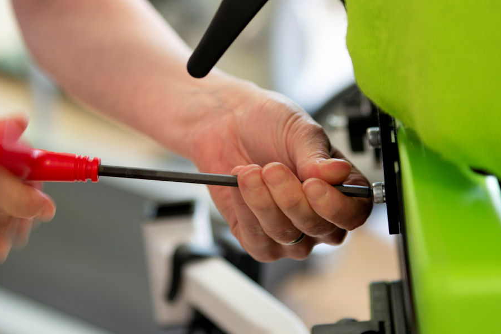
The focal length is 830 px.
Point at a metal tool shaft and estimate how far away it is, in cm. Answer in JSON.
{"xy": [201, 178], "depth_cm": 49.1}
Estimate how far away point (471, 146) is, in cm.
35.0
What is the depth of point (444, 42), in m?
0.346
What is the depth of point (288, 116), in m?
0.565
